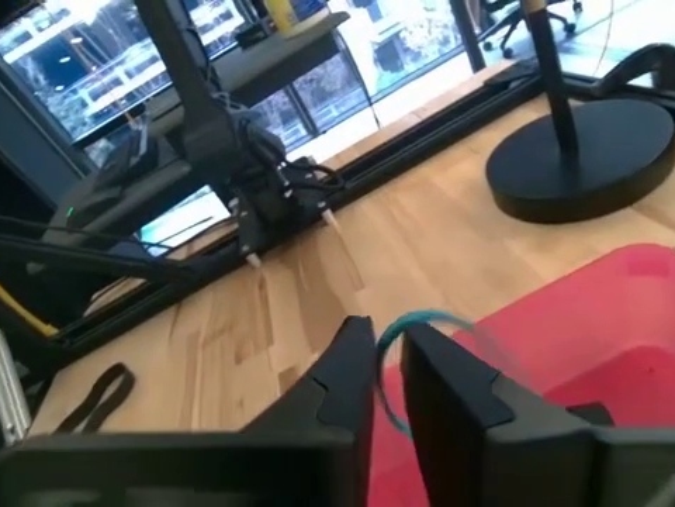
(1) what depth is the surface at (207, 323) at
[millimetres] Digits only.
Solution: 518
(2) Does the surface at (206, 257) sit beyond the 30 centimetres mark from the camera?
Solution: Yes.
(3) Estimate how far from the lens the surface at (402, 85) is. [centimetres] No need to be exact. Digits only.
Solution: 343
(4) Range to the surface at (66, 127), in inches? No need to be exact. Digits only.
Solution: 123
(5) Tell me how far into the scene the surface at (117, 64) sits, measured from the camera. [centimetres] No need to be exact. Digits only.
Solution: 307
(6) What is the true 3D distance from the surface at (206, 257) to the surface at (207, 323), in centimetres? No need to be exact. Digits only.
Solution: 12
